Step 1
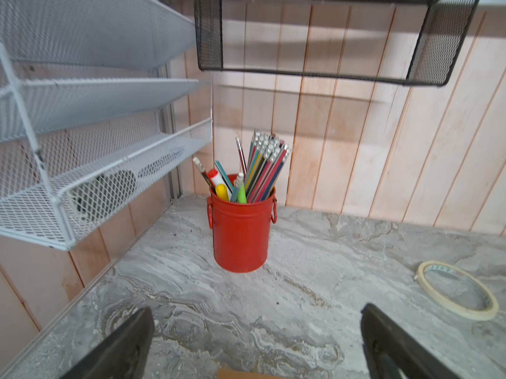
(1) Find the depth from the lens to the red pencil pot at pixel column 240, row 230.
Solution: 29 centimetres
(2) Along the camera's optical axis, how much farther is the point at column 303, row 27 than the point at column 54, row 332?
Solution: 13 centimetres
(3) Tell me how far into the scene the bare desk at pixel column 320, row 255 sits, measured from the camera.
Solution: 35 centimetres
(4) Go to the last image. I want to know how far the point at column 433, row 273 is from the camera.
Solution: 33 centimetres
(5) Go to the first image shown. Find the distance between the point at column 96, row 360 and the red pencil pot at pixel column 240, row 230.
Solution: 22 centimetres
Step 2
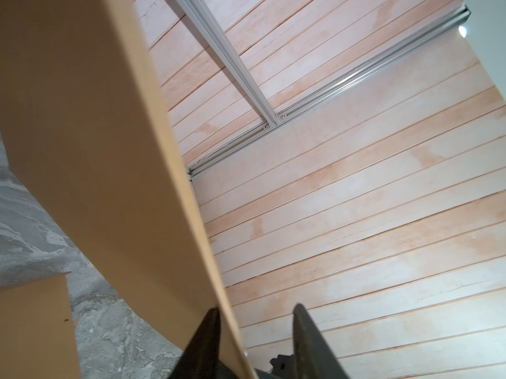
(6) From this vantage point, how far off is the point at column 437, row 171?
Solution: 58 centimetres
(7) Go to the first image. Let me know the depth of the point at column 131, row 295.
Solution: 28 centimetres
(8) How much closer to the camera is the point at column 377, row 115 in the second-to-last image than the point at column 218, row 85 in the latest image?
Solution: 14 centimetres
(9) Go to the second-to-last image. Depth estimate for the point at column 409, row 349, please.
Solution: 7 centimetres
